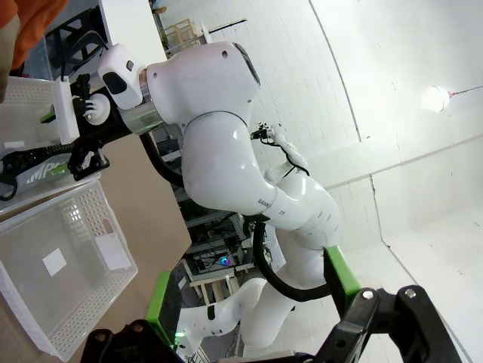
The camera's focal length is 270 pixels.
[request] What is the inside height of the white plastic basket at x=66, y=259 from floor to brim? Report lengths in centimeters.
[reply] 6.9 cm.
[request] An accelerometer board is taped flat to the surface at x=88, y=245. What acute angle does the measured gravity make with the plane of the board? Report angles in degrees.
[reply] 89°.
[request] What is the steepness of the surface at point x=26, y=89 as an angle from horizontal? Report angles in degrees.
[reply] 82°.
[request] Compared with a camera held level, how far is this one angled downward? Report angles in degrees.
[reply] 11°.
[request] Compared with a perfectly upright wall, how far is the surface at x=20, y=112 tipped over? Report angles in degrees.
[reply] 88°.
